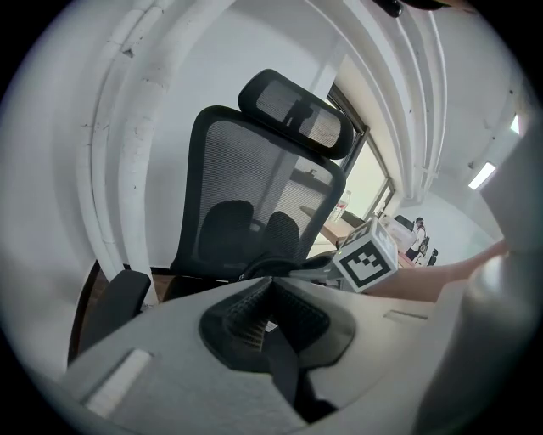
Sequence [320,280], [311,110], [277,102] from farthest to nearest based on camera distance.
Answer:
[311,110] → [277,102] → [320,280]

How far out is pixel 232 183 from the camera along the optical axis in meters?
0.34

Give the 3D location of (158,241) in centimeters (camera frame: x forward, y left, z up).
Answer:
(56.2, 62.3, -14.4)

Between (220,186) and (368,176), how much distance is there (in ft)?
7.46

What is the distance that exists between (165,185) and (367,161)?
2.25 metres

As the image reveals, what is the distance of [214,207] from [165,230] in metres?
0.46

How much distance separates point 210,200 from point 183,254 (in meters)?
0.20

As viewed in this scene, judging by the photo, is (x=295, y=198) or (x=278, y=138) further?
(x=295, y=198)

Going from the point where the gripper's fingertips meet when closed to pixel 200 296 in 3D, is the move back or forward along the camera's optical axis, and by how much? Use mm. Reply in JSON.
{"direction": "back", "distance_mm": 38}

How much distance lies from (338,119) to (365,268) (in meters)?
0.44

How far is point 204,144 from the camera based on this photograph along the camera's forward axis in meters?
0.29

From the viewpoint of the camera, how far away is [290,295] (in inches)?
3.26

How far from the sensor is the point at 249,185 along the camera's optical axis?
358mm

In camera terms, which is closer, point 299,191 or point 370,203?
point 299,191

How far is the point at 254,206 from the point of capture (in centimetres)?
37.7

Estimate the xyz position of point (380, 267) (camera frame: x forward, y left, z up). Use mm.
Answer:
(130, -141, -67)

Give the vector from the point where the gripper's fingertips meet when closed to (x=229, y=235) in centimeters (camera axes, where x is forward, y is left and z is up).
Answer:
(26.2, 13.4, -0.7)

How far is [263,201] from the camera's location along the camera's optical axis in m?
0.38

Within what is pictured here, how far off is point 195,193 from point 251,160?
0.18 metres

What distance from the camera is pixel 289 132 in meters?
0.35

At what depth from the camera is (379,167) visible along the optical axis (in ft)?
5.90

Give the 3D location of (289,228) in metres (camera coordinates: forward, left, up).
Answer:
(0.432, -0.062, -0.045)

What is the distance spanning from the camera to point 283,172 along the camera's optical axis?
38.1 cm

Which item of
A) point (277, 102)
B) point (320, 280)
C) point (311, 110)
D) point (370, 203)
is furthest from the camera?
point (370, 203)

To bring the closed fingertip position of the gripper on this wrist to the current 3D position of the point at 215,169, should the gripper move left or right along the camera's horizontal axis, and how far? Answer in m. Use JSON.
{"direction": "left", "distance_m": 0.159}

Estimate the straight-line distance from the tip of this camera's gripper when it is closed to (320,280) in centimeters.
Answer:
13.6
